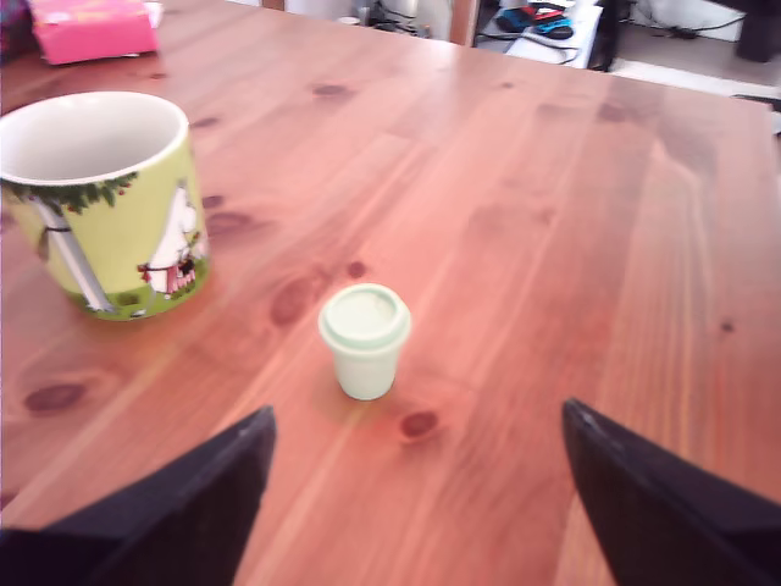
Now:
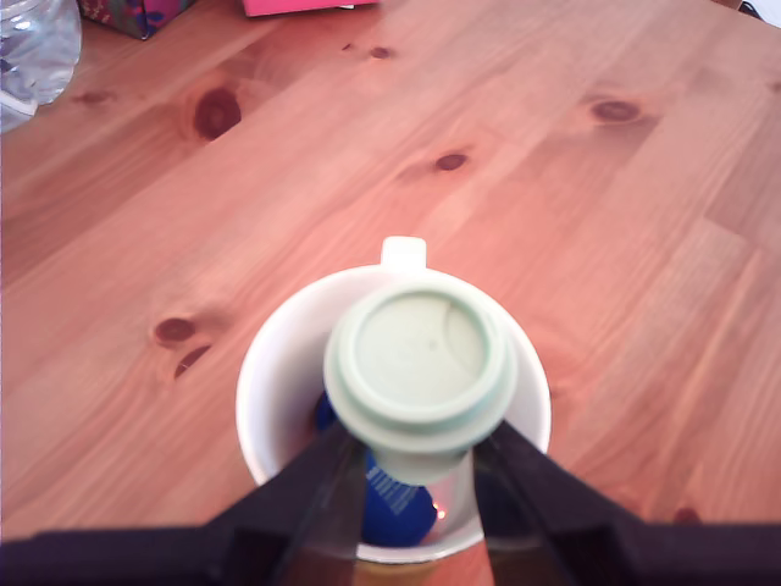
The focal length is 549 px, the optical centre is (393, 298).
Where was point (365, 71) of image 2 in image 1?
[143, 85]
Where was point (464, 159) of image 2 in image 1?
[216, 120]
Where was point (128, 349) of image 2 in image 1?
out of view
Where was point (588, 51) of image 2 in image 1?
[313, 64]
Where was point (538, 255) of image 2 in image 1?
[266, 160]
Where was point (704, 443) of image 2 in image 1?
[371, 232]
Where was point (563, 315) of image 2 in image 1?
[280, 186]
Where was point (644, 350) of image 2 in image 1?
[336, 196]
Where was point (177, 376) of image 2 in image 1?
out of view
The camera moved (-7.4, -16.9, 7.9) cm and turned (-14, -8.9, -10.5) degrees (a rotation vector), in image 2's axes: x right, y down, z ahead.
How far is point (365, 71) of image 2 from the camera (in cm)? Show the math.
Same point in image 1: (143, 85)
Lens distortion: small
Corrected for the turn = (143, 85) rotated by (14, 8.9, 10.5) degrees = (270, -112)
Parallax in y = -112 - 71 = -183 px
Pixels from centre = -112 - 298 = -410 px
Depth = (focal length * move down - pixels from centre * move ahead) / parallax = (549 * (-16.9) - (-410) * 7.9) / (-183) = (-9278.1 - (-3239)) / (-183) = -6039.1 / (-183) = 33.0 cm
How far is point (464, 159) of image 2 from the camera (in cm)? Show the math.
Same point in image 1: (216, 120)
Lens distortion: small
Corrected for the turn = (216, 120) rotated by (14, 8.9, 10.5) degrees = (341, -60)
Parallax in y = -60 - 159 = -219 px
Pixels from centre = -60 - 298 = -358 px
Depth = (focal length * move down - pixels from centre * move ahead) / parallax = (549 * (-16.9) - (-358) * 7.9) / (-219) = (-9278.1 - (-2828.2)) / (-219) = -6449.9 / (-219) = 29.5 cm
